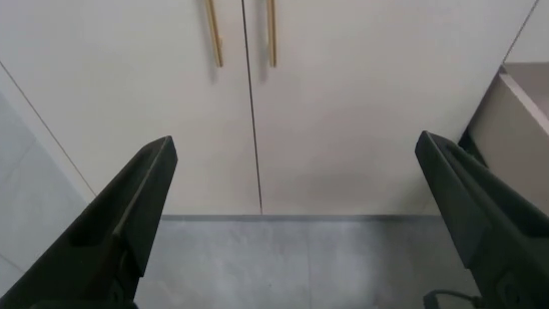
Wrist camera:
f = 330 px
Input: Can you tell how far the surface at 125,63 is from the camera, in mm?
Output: 506 millimetres.
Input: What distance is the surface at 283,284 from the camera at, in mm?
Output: 801 millimetres.
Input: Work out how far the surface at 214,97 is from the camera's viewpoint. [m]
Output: 0.556 metres.
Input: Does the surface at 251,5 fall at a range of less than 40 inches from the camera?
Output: Yes.
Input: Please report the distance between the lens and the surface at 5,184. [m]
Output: 0.556 metres.
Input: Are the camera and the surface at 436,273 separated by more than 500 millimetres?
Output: Yes.
